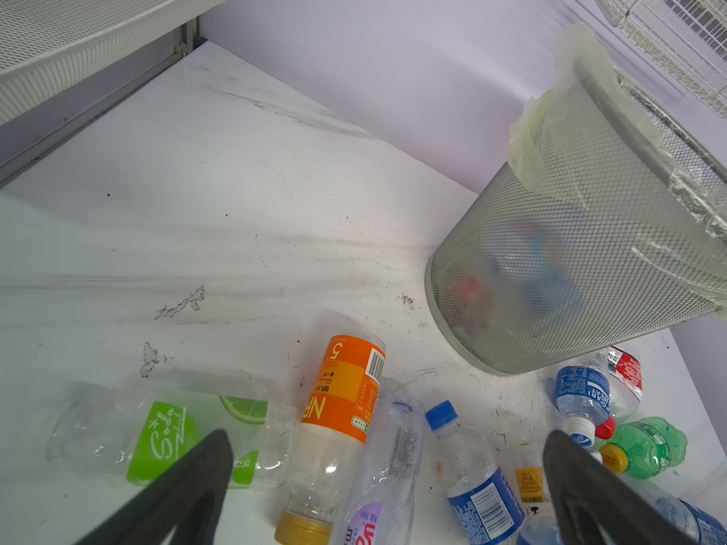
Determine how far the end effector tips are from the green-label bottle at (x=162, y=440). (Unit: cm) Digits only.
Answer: 18
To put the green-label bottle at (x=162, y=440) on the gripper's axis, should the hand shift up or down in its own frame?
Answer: down
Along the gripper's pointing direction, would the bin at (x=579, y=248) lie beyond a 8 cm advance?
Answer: yes
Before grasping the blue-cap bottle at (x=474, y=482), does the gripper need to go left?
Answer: no
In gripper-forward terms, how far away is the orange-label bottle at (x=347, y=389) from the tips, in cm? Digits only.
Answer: 13
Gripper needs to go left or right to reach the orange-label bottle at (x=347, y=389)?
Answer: left
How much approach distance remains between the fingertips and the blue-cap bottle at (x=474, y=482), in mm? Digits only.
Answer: 109
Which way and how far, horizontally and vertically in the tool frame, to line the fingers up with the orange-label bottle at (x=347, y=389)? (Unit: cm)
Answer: left: 4, then down: 11
